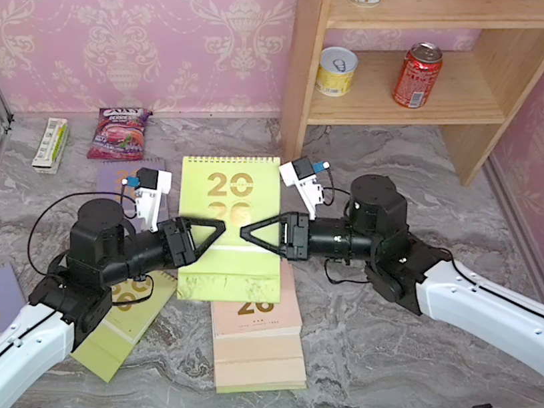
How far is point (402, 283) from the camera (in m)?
0.61
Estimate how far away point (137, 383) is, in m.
0.84
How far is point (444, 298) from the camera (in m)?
0.57
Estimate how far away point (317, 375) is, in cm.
84.5
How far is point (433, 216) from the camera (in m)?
1.05
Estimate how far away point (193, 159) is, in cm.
76.2
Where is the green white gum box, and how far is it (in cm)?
(49, 153), 109.5 cm
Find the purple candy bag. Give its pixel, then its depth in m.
(119, 135), 1.146 m
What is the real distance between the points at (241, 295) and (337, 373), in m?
0.27
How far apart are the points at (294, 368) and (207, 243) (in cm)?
29.6
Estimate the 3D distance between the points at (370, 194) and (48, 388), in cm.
62.2
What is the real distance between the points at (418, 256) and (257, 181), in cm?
24.1
